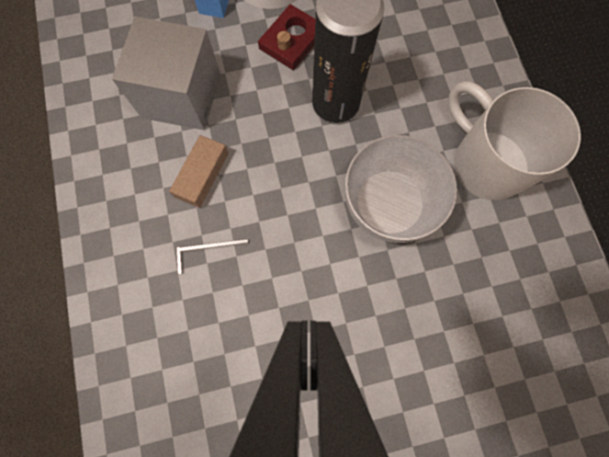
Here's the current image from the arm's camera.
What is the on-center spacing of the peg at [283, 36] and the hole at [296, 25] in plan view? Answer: ~28 mm
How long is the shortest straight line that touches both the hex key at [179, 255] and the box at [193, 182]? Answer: ~39 mm
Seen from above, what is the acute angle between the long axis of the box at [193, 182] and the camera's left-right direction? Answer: ~66 degrees
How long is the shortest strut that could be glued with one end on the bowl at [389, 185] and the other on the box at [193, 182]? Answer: ~130 mm
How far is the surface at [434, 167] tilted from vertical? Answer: ~13 degrees
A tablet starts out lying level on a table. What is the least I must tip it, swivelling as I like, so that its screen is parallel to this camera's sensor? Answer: ~15 degrees
